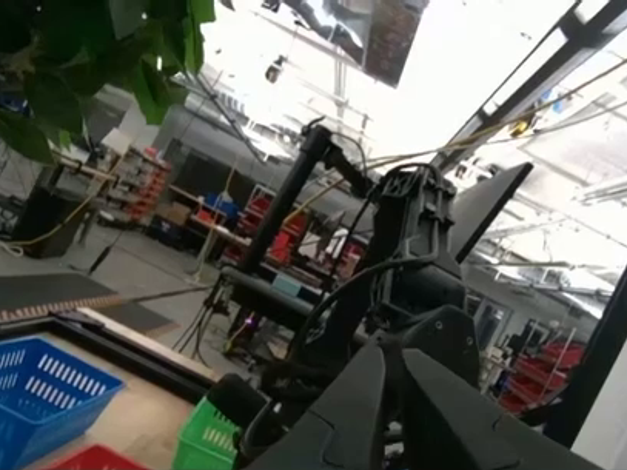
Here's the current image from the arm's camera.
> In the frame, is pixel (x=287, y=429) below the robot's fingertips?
yes
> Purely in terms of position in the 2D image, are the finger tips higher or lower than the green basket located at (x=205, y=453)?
higher
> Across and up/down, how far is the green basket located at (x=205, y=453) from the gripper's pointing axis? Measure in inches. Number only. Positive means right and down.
-5.9, 10.6
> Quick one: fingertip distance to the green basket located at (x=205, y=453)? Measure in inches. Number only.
17.1
